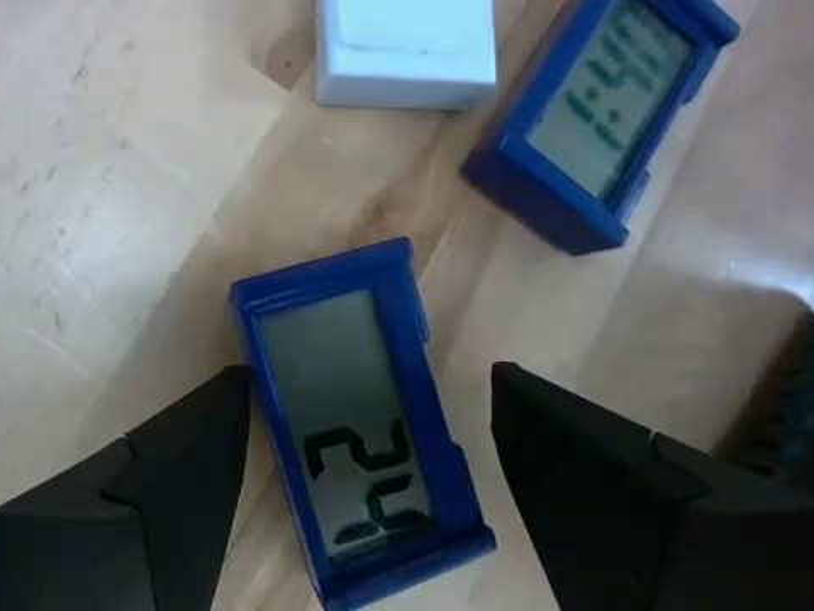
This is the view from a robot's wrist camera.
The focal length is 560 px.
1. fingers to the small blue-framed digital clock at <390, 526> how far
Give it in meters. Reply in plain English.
From the fingertips, the distance to the small blue-framed digital clock at <390, 526> comes to 0.024 metres.
